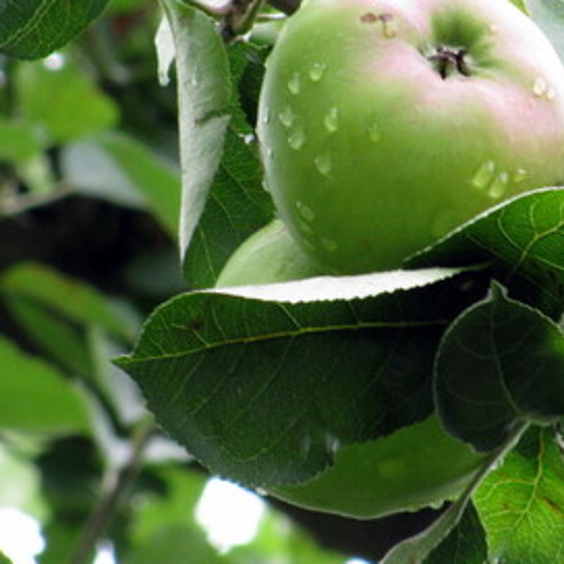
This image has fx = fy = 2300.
| range the green leaf at (293, 365) to the green apple at (407, 115) | 6.3 centimetres |
| width of the green leaf at (293, 365) in scene | 4.2 centimetres |
